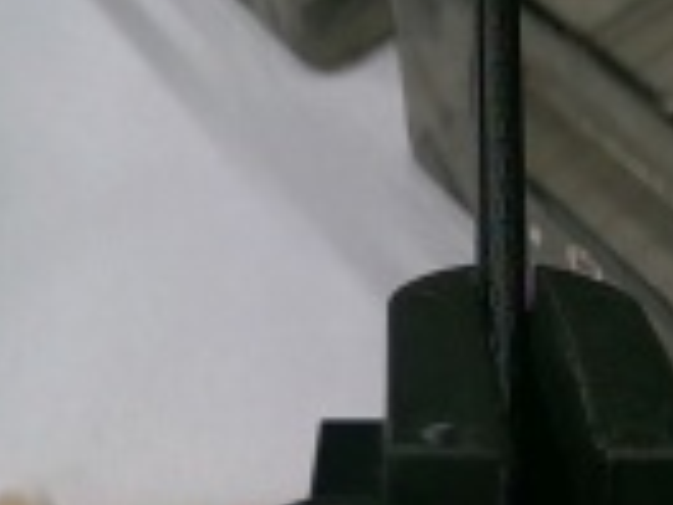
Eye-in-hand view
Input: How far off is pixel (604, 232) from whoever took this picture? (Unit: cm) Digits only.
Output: 20.0
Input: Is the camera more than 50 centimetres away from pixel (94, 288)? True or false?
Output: false
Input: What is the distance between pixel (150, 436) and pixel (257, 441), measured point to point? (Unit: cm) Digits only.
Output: 2.3
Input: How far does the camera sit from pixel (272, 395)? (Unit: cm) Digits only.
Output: 23.4
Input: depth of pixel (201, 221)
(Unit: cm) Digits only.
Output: 26.4
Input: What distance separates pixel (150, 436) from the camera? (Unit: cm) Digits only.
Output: 23.2
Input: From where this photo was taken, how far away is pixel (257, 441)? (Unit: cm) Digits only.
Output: 22.8
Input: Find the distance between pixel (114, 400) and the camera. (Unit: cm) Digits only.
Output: 23.9
